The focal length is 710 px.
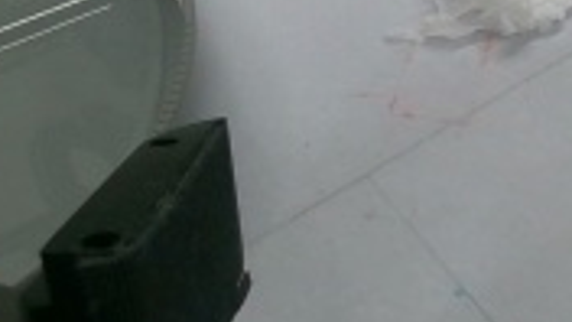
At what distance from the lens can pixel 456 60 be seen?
21.2cm

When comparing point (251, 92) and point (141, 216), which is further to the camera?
point (251, 92)

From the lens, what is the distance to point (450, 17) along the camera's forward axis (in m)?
0.222

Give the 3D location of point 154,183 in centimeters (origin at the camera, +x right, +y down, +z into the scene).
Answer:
(-1.6, 0.3, 9.5)

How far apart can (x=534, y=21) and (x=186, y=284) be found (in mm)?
162

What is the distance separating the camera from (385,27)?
22.5 centimetres

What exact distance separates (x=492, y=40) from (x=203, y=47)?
0.089 metres

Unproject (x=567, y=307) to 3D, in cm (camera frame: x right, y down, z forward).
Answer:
(6.7, 3.5, 15.9)

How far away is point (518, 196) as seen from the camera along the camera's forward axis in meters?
0.180

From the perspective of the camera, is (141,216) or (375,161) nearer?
(141,216)

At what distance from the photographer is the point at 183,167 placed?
9.9 centimetres

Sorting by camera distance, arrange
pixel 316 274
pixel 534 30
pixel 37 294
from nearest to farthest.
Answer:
pixel 37 294
pixel 316 274
pixel 534 30

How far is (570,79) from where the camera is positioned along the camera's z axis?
200 millimetres

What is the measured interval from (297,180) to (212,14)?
73 millimetres

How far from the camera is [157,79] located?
0.225 meters

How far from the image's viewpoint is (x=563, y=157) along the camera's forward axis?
0.185 m

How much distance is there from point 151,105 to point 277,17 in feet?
0.161

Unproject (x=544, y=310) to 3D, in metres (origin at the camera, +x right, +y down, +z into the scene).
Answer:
(0.062, 0.036, 0.160)

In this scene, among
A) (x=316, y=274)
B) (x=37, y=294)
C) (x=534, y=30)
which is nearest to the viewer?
(x=37, y=294)

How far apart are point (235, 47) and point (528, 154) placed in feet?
0.317

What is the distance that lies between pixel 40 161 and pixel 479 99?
124 mm

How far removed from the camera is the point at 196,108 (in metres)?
0.217

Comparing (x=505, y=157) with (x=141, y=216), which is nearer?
(x=141, y=216)
